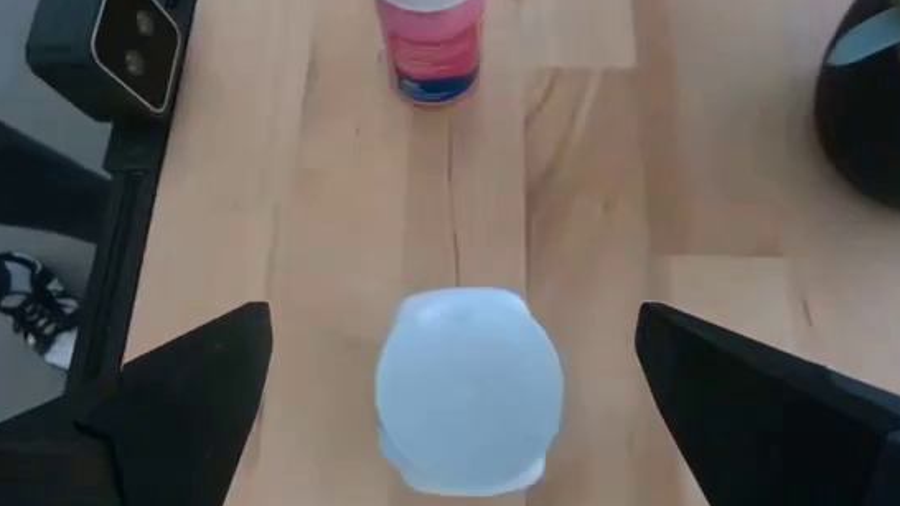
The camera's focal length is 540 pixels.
How much must you move, and which ways, to put your fingers on the white bottle @ (467, 393)?
1 mm right, 13 mm down and 5 mm back, gripper frame.
